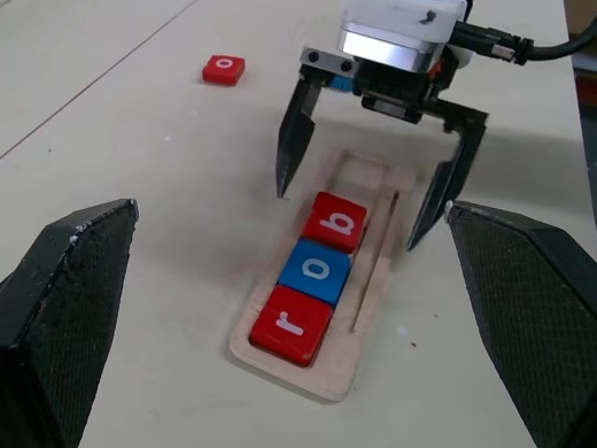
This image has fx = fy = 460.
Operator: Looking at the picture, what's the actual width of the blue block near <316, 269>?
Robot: 3.1 cm
